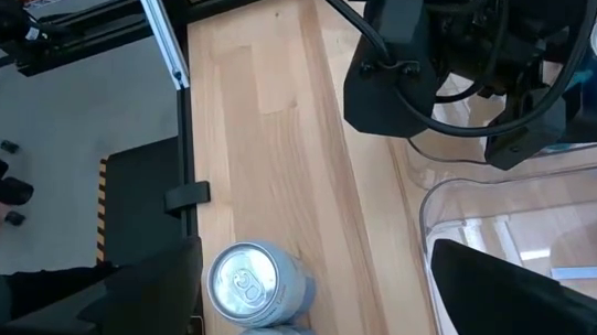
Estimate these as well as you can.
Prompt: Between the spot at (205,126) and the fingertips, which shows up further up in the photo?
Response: the spot at (205,126)

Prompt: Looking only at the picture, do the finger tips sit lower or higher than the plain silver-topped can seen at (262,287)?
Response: higher

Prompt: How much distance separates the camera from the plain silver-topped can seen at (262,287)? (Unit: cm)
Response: 25.1 centimetres

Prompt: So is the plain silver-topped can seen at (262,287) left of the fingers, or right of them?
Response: left

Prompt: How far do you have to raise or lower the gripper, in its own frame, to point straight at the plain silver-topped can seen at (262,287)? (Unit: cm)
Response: 9.9 centimetres down

